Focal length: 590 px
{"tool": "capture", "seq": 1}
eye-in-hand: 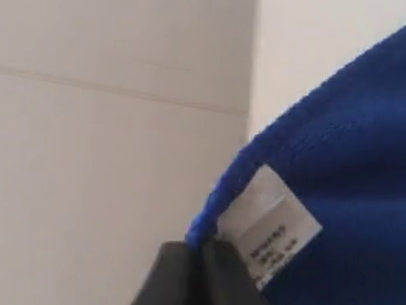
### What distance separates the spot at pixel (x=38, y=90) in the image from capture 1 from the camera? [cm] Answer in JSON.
{"estimate_cm": 81.1}

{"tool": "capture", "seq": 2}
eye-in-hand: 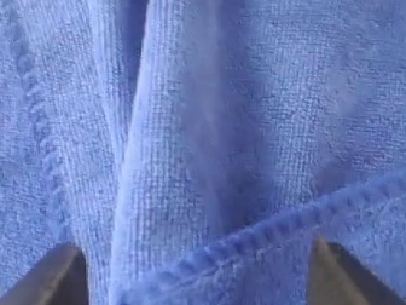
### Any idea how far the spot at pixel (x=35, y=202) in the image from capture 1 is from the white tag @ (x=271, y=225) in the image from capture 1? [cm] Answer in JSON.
{"estimate_cm": 73.0}

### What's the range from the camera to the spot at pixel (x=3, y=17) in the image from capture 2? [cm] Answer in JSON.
{"estimate_cm": 16.2}

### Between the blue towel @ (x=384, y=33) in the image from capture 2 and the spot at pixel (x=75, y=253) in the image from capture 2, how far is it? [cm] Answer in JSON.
{"estimate_cm": 10.6}

